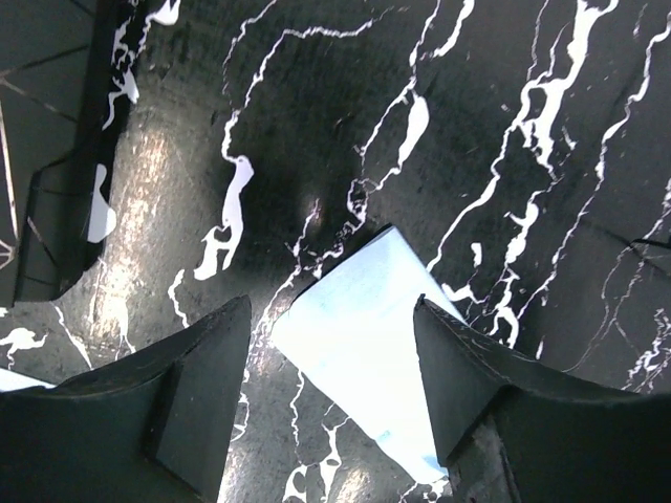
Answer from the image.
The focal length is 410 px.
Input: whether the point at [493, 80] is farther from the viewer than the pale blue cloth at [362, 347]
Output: No
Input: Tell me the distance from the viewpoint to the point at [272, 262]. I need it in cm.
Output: Approximately 16.9 cm
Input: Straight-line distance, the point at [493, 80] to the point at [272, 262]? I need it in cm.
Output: Approximately 11.6 cm
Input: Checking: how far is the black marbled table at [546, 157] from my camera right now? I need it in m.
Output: Approximately 0.178 m
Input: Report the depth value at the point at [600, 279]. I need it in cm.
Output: Approximately 20.4 cm
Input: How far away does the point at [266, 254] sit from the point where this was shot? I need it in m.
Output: Approximately 0.168 m
